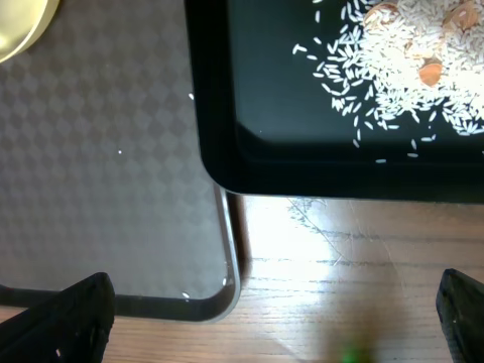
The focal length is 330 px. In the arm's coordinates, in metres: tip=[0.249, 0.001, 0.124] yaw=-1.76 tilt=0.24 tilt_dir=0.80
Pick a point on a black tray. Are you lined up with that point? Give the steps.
Black tray: at (277, 150)
Spot straight below the gripper: (307, 182)
Offset right in the image ≈ -0.023 m
Offset up in the image ≈ 0.015 m
Image right, in the arm's axes = (cos(yaw), sin(yaw)) = (cos(-1.76), sin(-1.76)) = (-0.188, -0.982)
Image up, in the arm's axes = (-sin(yaw), cos(yaw)) = (0.982, -0.188)
Move = offset right * image right + offset up * image up = -0.023 * (-0.188, -0.982) + 0.015 * (0.982, -0.188) = (0.019, 0.020) m
Goal = tip + move = (0.249, 0.001) + (0.019, 0.020) = (0.268, 0.021) m
Length of the move = sqrt(0.019^2 + 0.020^2) = 0.028 m
Lined up (within 0.02 m)? 0.028 >= 0.02, so no
